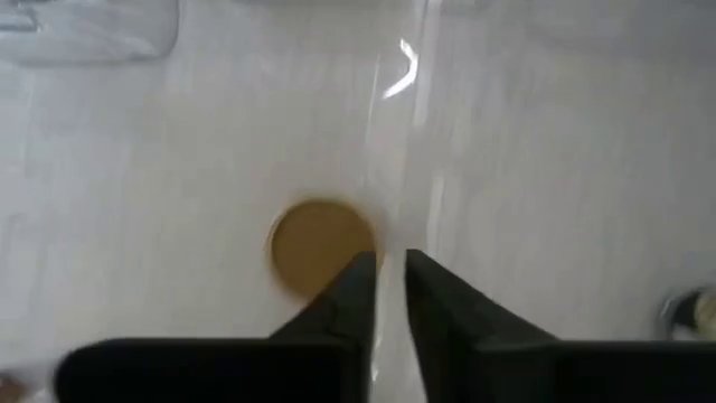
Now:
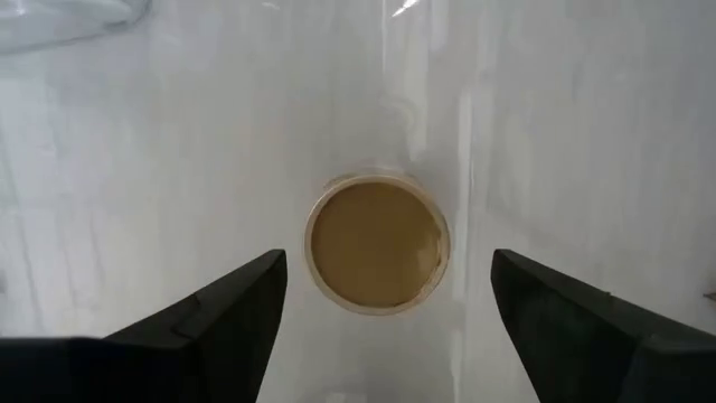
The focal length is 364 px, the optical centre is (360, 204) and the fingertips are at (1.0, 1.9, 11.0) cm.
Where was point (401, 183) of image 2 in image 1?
[357, 210]
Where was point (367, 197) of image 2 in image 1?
[326, 211]
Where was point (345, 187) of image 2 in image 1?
[309, 201]
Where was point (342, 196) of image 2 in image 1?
[305, 208]
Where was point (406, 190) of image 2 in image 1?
[359, 217]
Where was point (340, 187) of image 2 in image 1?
[306, 200]
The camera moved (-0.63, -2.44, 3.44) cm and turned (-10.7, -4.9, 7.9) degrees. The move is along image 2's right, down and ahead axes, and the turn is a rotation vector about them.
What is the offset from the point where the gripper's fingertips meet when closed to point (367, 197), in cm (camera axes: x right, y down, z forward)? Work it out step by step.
Same point in image 1: (326, 211)
Lens distortion: small
Without the rotation = (326, 211) rotated by (10.7, 4.9, -7.9) degrees = (354, 145)
Disparity in y = 145 - 197 = -52 px
Pixels from centre = 145 - 204 = -59 px
Depth = (focal length * move down - pixels from centre * move ahead) / disparity = (364 * (-2.44) - (-59) * 3.44) / (-52) = (-888.16 - (-202.96)) / (-52) = -685.2 / (-52) = 13.2 cm
Right of the camera = (x - centre x) * depth / focal length = (367 - 360) * 13.2 / 364 = 0.3 cm
Down from the camera = (y - centre y) * depth / focal length = (197 - 204) * 13.2 / 364 = -0.3 cm
Offset = (right, down, depth) - fingertips = (0.3, -0.3, 13.2) - (1.0, 1.9, 11.0) = (-0.7, -2.2, 2.2) cm
Would closing now pinch that exact spot? no
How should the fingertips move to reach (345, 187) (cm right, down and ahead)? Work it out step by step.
Same point in image 1: (309, 201)
Lens distortion: small
Without the rotation = (309, 201) rotated by (10.7, 4.9, -7.9) degrees = (335, 138)
Disparity in y = 138 - 187 = -49 px
Pixels from centre = 138 - 204 = -66 px
Depth = (focal length * move down - pixels from centre * move ahead) / disparity = (364 * (-2.44) - (-66) * 3.44) / (-49) = (-888.16 - (-227.04)) / (-49) = -661.12 / (-49) = 13.5 cm
Right of the camera = (x - centre x) * depth / focal length = (345 - 360) * 13.5 / 364 = -0.6 cm
Down from the camera = (y - centre y) * depth / focal length = (187 - 204) * 13.5 / 364 = -0.6 cm
Offset = (right, down, depth) - fingertips = (-0.6, -0.6, 13.5) - (1.0, 1.9, 11.0) = (-1.6, -2.5, 2.5) cm
Would closing now pinch that exact spot? no
